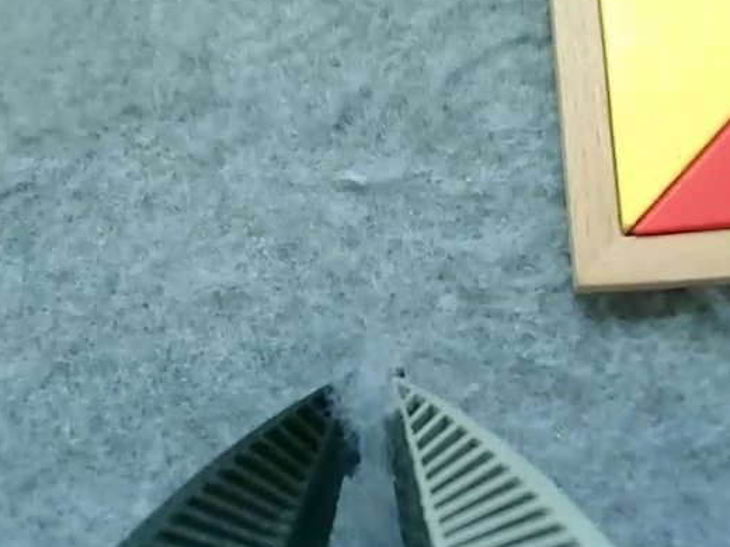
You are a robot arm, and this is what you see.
Query: Estimate the distance between the camera and the point at (437, 542). (Unit: centimeters)
Result: 8.5 centimeters, roughly.
Query: Tell me the distance between the camera and the point at (612, 452). (Unit: centimeters)
Result: Depth: 12.5 centimeters.
Query: How long would a straight line from the point at (612, 452) to the point at (141, 342) be in centimeters?
Result: roughly 11.2 centimeters
Query: If you measured straight from the point at (324, 406) to the point at (340, 90) with a ruler, what would you get in centimeters?
Result: It comes to 8.0 centimeters.
Query: Along the viewing direction, how far away is the point at (324, 406) in centimeters?
Result: Roughly 12.4 centimeters.
Query: The point at (704, 4) — depth in centimeters?
Result: It's about 13.1 centimeters away.
Query: how far is it the point at (704, 4) to the point at (437, 542)
(Unit: centimeters)
Result: Somewhere around 12.0 centimeters.
Query: Camera-to-point at (141, 342) range in centimeters?
Result: About 15.9 centimeters from the camera.
